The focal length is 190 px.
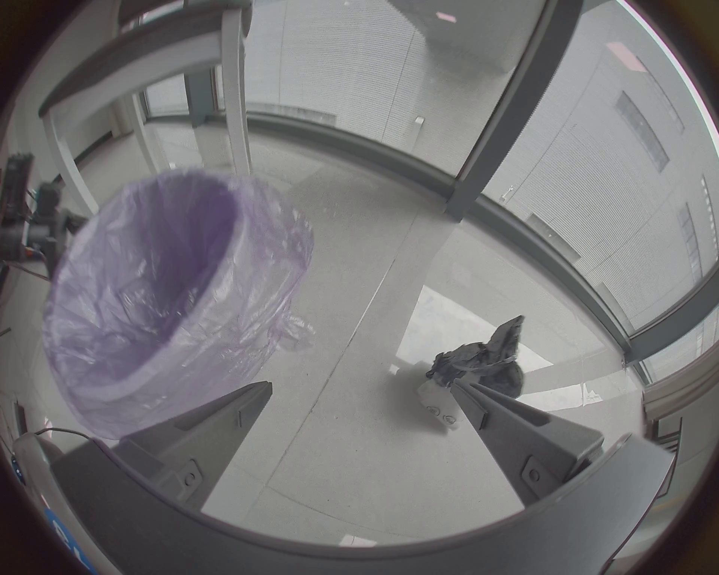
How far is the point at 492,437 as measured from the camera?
0.06m

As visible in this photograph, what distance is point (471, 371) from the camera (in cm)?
23.7

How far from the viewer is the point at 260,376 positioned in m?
0.29

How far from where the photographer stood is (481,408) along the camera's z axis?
64mm

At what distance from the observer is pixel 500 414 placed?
0.173 ft

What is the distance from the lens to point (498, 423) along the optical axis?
53 mm

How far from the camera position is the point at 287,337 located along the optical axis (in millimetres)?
326
